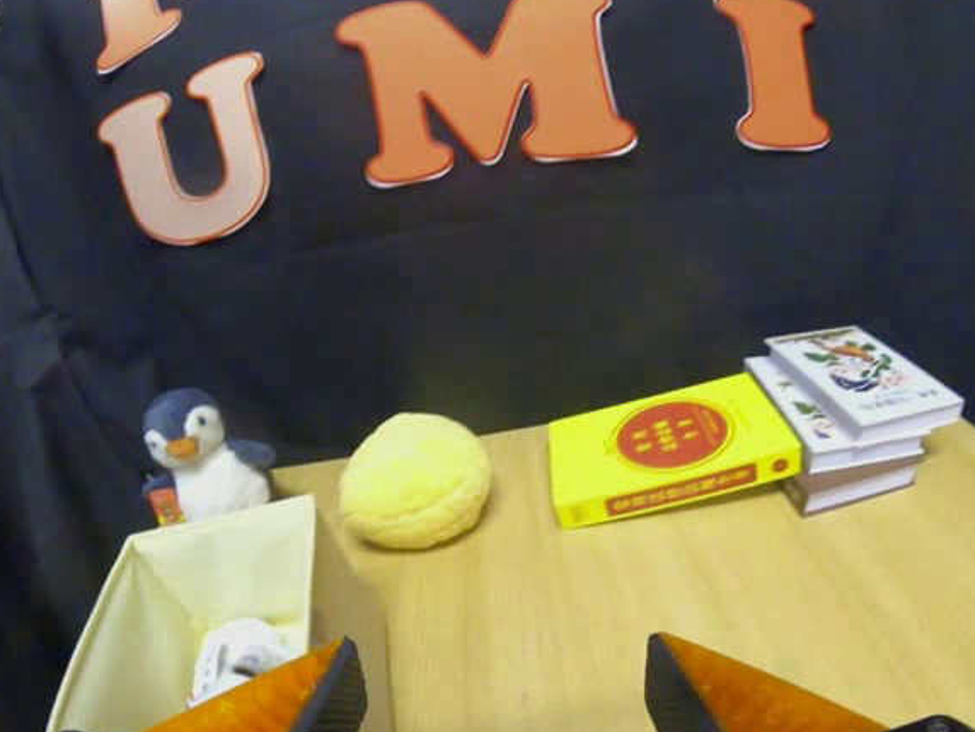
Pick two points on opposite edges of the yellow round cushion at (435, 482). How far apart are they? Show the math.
Actual size ≈ 15.8 cm
Endpoints: (341, 482), (491, 482)
Size in pixels = 491 − 341 = 150 px
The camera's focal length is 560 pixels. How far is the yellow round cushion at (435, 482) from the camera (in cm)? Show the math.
Distance = focal length × actual size ÷ size in pixels = 560 × 15.8 ÷ 150 = 59.0 cm
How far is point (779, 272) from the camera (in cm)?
73.6
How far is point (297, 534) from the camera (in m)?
0.387
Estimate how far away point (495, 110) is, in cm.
63.1
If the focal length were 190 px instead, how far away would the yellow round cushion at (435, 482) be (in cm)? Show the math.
Distance = focal length × actual size ÷ size in pixels = 190 × 15.8 ÷ 150 = 20.0 cm
